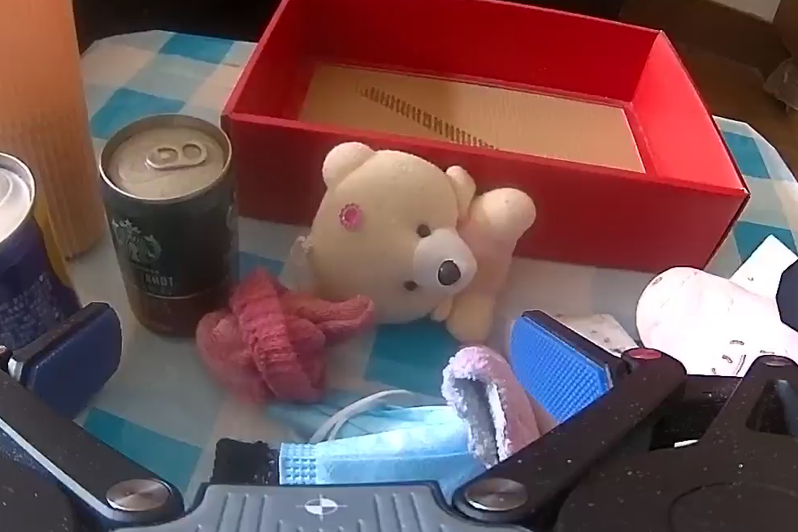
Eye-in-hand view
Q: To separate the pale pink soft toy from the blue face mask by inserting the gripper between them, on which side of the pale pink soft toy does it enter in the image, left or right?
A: left
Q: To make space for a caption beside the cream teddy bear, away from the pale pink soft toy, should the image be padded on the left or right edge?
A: left
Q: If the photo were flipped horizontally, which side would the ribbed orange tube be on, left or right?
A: right
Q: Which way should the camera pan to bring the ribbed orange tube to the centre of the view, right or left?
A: left
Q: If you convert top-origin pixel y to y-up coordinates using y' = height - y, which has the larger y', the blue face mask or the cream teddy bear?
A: the cream teddy bear
